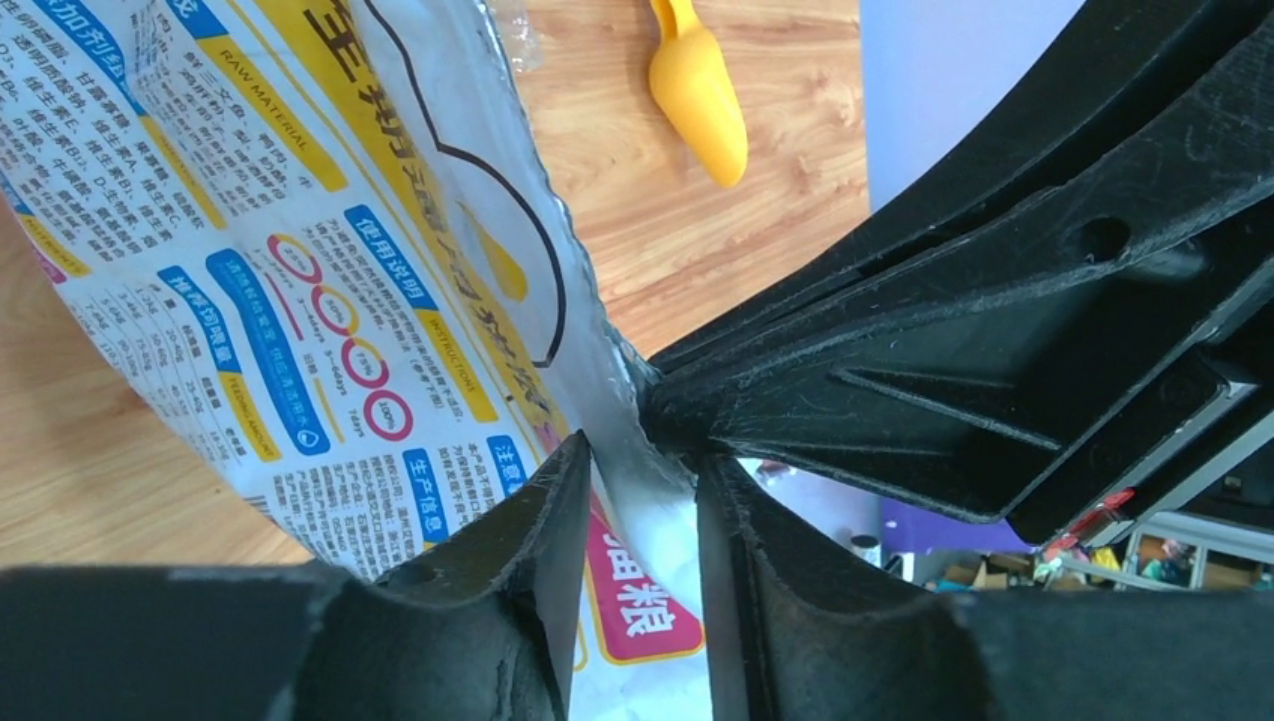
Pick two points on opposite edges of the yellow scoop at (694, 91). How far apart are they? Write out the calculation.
True span ≈ 5.5 cm
Opposite edges: (658, 103), (730, 80)
Span in the image = √((730 − 658)² + (103 − 80)²) = 76 px
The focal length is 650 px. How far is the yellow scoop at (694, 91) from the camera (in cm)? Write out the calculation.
Distance = focal length × true span ÷ span in the image = 650 × 5.5 ÷ 76 = 47.0 cm
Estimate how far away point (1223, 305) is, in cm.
10.2
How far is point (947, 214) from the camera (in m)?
0.118
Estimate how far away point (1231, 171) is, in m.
0.091
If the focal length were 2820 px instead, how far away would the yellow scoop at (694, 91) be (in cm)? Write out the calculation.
Distance = focal length × true span ÷ span in the image = 2820 × 5.5 ÷ 76 = 204.1 cm
